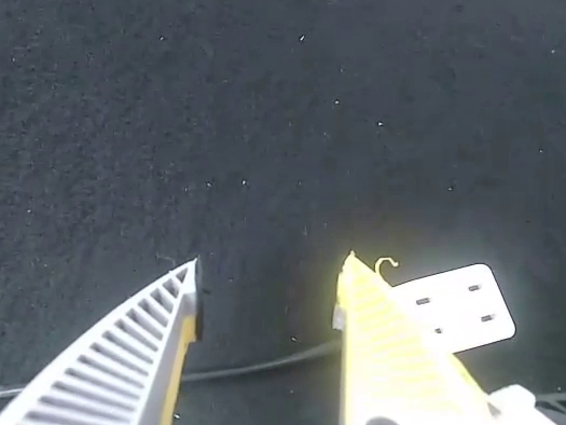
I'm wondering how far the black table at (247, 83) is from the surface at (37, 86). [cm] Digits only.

9.7

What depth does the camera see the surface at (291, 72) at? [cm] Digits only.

24.6

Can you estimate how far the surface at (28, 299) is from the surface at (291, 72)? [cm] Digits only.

15.8

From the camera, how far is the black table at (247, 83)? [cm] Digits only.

23.9

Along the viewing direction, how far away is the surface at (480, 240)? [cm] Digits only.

22.4

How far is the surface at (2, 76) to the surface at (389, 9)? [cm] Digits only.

20.3

